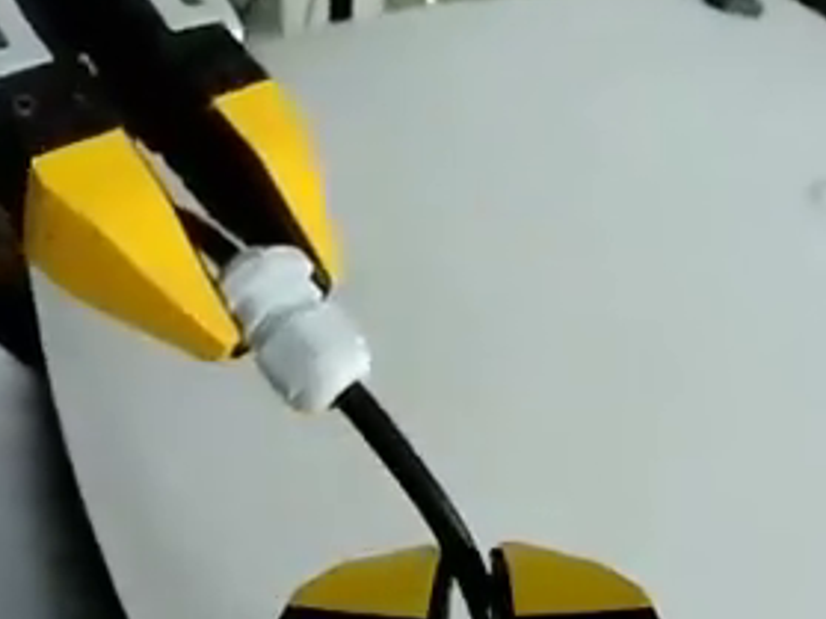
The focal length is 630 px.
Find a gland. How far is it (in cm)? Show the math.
Location: (294, 333)
Endpoints: (251, 354), (330, 297)
Size in pixels = √((330 - 251)² + (354 - 297)²) = 97 px
Actual size ≈ 1.8 cm
Depth = focal length × actual size / size in pixels = 630 × 1.8 / 97 = 11.7 cm
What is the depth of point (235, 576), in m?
0.23
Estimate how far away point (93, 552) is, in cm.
24.7
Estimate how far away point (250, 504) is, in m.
0.26
